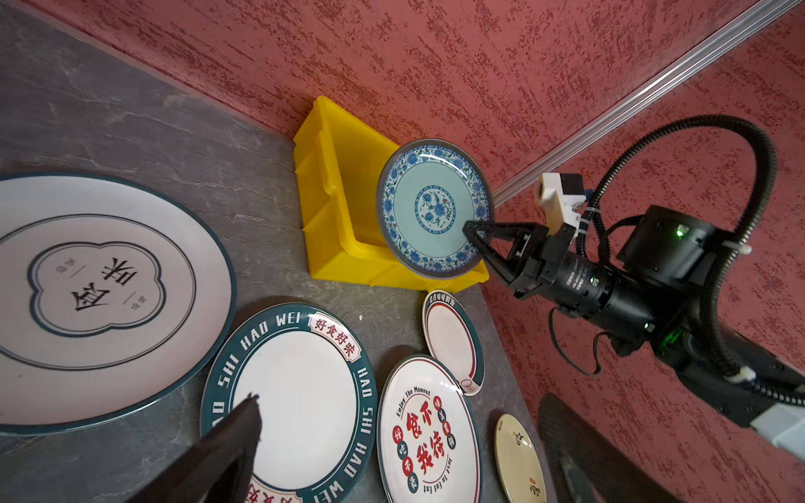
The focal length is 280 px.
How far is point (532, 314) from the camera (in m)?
0.75
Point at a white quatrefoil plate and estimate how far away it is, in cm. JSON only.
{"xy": [108, 208], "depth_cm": 24.1}
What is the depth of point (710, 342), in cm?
23.3
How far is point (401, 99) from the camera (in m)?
0.49
